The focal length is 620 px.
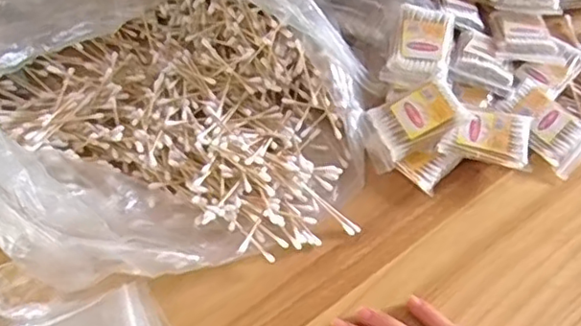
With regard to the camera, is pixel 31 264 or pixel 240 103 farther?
pixel 240 103

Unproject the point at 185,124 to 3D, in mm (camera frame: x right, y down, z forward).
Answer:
(-95, -35, 564)

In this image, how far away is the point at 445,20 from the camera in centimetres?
60.0

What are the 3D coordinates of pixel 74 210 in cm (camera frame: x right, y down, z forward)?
(-16.4, 3.6, 47.1)

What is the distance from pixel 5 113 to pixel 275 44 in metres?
0.264

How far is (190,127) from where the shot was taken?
562mm

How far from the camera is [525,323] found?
48.9 cm

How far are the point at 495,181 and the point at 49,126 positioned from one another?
40.6 centimetres

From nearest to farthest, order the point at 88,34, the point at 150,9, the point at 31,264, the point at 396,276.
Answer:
the point at 31,264, the point at 396,276, the point at 88,34, the point at 150,9

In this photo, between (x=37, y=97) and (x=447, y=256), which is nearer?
(x=447, y=256)

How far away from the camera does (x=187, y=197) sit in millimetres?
530

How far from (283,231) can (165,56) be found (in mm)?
228

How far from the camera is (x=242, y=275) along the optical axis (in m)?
0.516

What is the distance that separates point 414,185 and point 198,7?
27.7cm

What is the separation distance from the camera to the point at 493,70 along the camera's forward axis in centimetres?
59.1

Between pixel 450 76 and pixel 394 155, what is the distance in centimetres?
11.2

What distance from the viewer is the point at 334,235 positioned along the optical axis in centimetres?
53.1

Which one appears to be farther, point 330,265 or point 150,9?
point 150,9

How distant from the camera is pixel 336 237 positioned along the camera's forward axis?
0.530 meters

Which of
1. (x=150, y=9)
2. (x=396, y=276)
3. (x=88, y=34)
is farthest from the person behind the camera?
(x=150, y=9)

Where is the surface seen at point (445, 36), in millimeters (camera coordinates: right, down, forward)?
(149, -121, 598)

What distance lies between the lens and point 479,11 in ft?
2.184

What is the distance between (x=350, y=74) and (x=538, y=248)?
225mm
